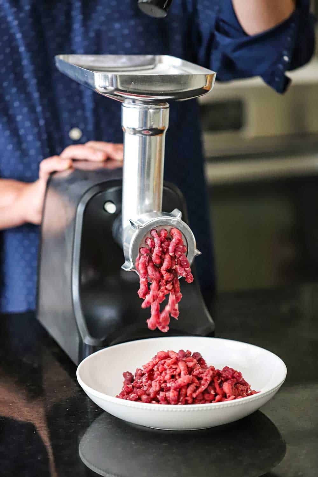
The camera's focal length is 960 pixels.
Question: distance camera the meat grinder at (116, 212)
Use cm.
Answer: 118.7

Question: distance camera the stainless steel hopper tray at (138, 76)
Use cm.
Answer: 101.2

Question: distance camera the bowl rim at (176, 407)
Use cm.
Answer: 94.4

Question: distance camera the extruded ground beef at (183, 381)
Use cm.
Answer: 99.8

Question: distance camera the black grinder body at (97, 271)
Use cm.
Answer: 118.6

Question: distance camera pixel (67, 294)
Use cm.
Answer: 120.7

